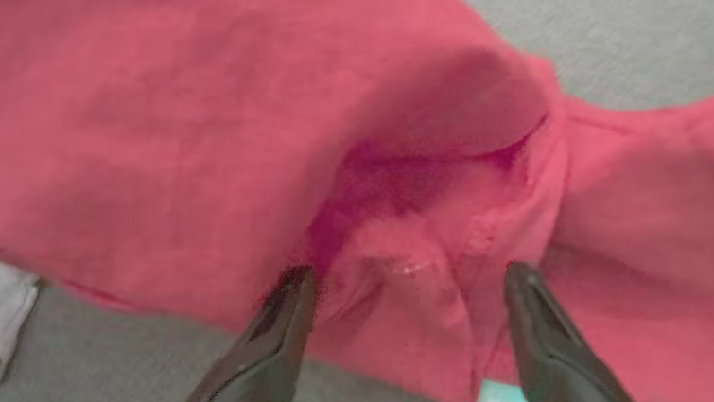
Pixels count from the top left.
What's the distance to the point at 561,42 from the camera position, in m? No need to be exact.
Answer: About 0.18 m.
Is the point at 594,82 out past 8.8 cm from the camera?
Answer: Yes.
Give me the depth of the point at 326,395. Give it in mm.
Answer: 126 mm, roughly.
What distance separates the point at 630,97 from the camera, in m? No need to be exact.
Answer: 0.15 m, roughly.
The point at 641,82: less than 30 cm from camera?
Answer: Yes.
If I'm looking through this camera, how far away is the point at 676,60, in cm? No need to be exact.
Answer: Around 16 cm.
